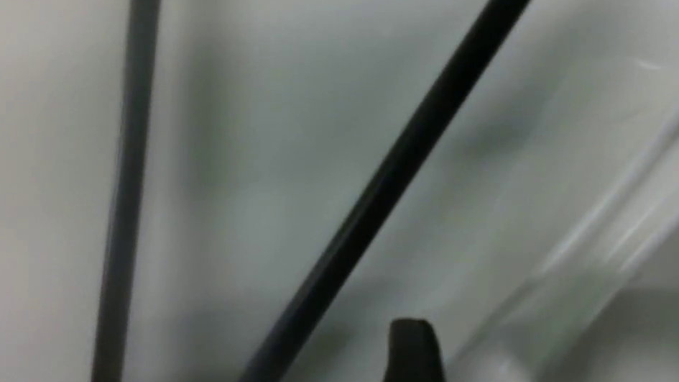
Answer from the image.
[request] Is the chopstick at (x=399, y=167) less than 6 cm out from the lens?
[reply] No
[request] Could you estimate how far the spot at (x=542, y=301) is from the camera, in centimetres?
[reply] 14.7 cm
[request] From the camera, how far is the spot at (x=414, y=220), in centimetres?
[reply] 13.9 cm
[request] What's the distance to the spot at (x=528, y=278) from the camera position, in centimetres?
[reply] 14.5 cm
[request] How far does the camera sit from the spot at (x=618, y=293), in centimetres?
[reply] 14.6 cm
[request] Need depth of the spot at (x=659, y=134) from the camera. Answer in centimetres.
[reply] 13.3 cm
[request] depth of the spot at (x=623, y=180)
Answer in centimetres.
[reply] 13.6 cm
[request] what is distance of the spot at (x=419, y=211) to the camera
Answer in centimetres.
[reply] 13.8 cm
